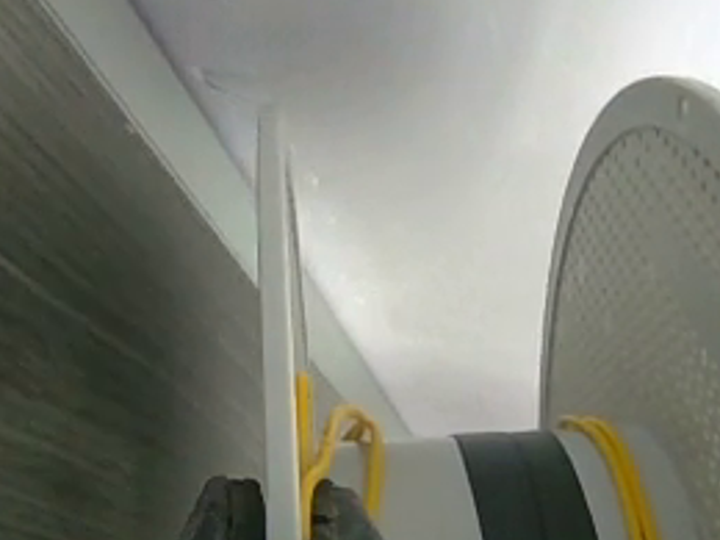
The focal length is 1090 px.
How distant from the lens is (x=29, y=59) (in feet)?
0.597

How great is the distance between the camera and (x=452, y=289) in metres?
0.379

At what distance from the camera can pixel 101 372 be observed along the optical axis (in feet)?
0.700

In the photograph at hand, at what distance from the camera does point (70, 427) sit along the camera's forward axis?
20.4 centimetres

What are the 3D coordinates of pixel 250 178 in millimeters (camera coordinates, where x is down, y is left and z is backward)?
(-25, 30, -302)

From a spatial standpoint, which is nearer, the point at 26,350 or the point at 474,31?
the point at 26,350

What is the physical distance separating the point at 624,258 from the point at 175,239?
0.099 metres

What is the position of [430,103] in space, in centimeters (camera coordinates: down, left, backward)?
(-3.9, -1.7, -26.9)

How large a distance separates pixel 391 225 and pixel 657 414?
0.162m

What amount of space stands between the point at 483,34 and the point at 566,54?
0.71 inches

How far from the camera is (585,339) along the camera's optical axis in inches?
8.74

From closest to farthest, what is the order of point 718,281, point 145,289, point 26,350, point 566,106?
point 718,281 < point 26,350 < point 145,289 < point 566,106

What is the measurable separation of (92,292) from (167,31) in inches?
2.76

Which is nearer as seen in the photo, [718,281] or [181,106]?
[718,281]

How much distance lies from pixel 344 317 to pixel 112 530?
0.656ft

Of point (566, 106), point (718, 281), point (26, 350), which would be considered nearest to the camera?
point (718, 281)

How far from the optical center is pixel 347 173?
0.311 meters

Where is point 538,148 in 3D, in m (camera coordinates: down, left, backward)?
(-0.030, -0.044, -0.277)

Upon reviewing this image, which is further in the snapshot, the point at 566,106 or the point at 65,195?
the point at 566,106

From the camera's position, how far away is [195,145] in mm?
260

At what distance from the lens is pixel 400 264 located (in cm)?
36.5

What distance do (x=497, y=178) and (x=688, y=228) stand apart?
129 mm

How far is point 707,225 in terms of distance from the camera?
6.41 inches
